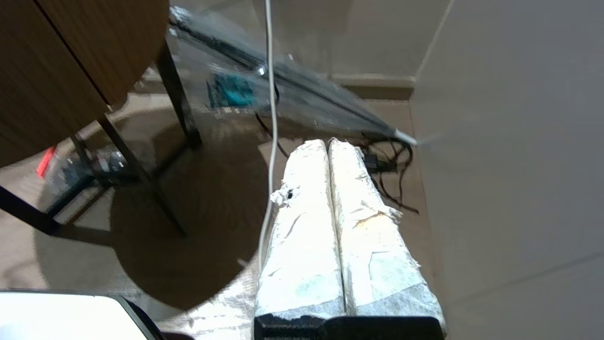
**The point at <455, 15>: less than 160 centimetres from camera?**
yes

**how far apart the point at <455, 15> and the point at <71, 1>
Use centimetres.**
64.0

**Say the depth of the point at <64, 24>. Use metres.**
0.259

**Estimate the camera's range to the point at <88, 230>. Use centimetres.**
71.2

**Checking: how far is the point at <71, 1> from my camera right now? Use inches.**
10.0

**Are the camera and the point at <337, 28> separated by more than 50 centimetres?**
yes

